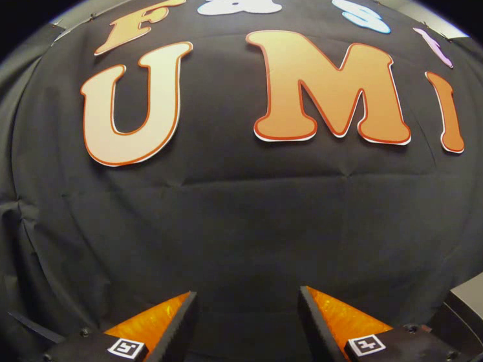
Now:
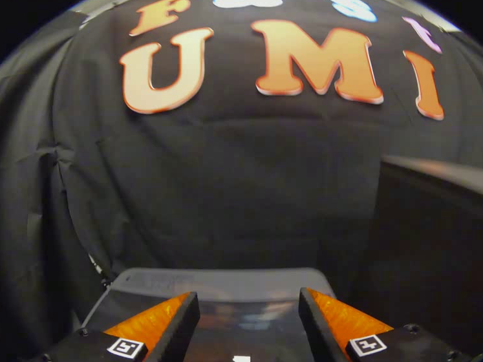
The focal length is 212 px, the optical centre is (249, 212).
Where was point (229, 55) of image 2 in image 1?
[214, 82]
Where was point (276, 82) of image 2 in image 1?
[281, 123]
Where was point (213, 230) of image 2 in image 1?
[205, 307]
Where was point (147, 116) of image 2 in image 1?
[113, 170]
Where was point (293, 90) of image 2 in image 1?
[304, 133]
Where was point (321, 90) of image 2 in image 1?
[340, 132]
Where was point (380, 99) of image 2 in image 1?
[408, 141]
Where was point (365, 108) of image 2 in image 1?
[389, 153]
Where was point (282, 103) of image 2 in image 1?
[289, 154]
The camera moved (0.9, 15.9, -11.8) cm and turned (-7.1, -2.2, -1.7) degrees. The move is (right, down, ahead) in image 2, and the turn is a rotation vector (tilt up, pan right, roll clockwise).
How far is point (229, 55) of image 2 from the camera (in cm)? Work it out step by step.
In image 1: (214, 82)
Lens distortion: too large to triangulate
Depth by eye ~ 44.1 cm
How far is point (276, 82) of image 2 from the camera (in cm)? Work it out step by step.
In image 1: (281, 123)
Lens distortion: too large to triangulate
Depth by eye ~ 47.0 cm
